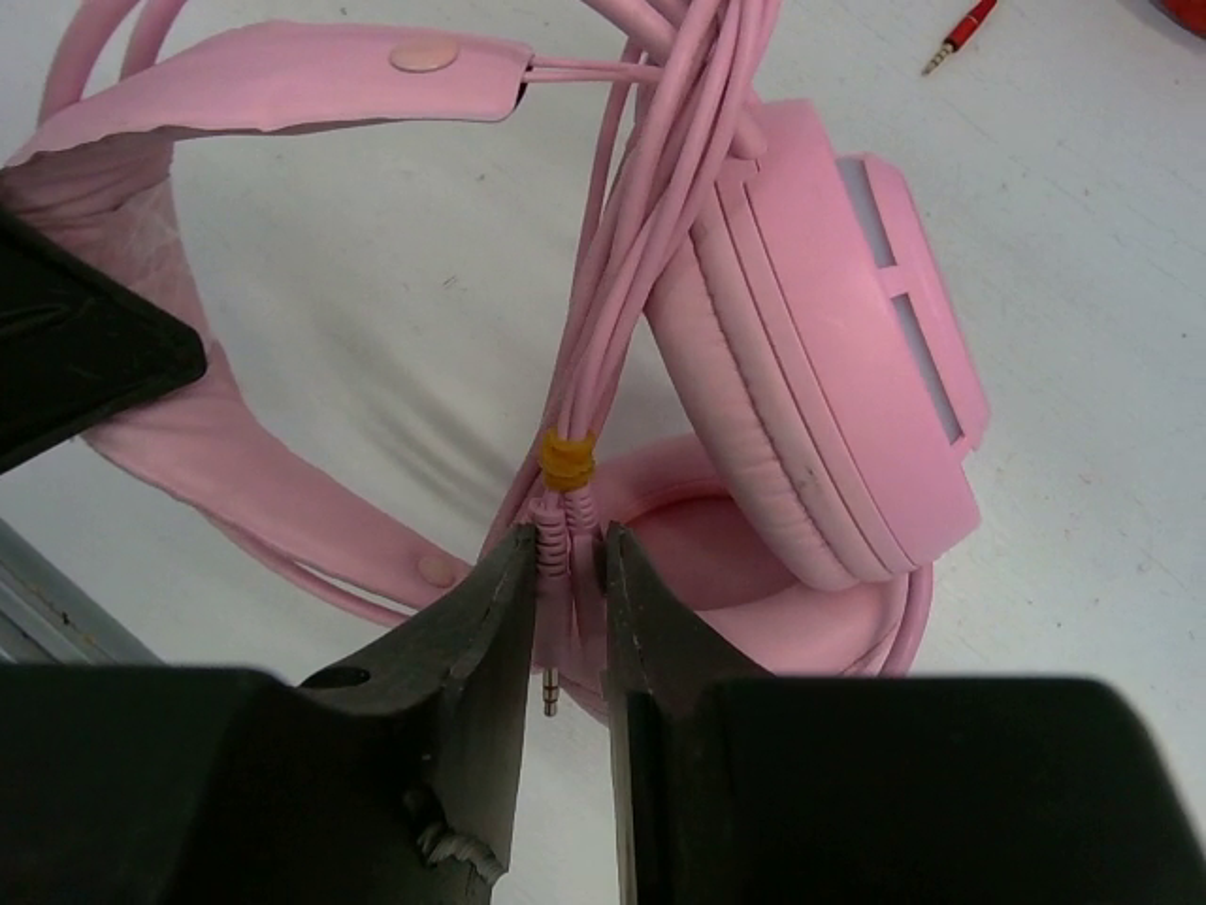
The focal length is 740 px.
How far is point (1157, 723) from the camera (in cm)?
28.4
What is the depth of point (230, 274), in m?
0.313
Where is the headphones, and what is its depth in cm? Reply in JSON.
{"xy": [773, 255], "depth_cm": 12.6}
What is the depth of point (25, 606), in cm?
32.0
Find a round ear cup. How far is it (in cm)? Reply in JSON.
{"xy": [794, 368], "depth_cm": 12.9}
